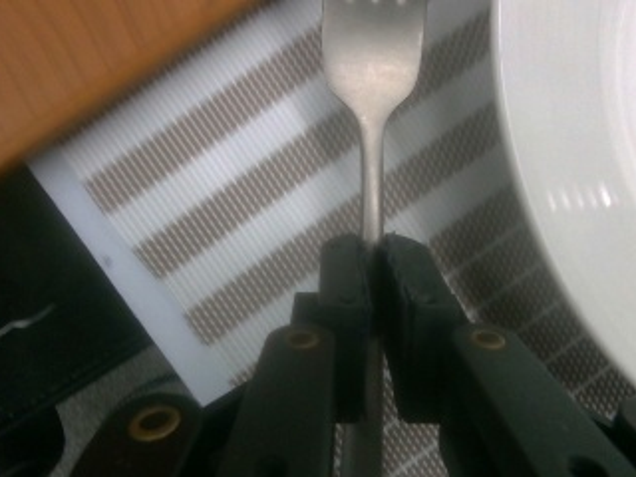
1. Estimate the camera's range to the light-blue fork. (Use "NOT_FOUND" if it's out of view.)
NOT_FOUND
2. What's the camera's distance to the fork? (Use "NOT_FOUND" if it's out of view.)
92 mm
